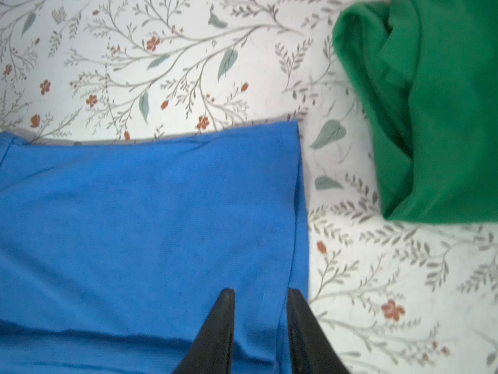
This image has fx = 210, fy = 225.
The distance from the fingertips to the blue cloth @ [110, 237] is 187 mm.
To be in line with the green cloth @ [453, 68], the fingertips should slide 129 mm right.
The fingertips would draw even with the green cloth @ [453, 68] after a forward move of 92 mm.
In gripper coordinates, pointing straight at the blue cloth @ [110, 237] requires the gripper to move down.
